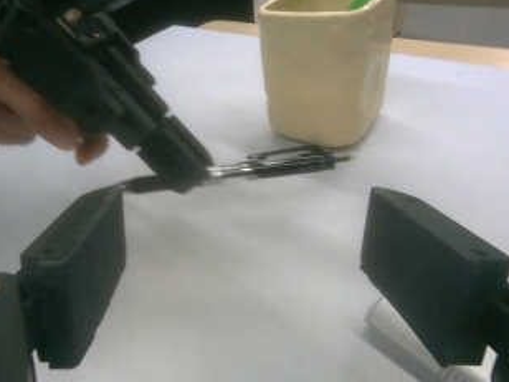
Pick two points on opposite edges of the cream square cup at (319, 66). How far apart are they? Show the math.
True span ≈ 9.7 cm
Edge pixels: (263, 66), (387, 66)
Span in pixels = 387 - 263 = 124 px
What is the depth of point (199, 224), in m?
0.265
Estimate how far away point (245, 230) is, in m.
0.252
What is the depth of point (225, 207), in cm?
27.3
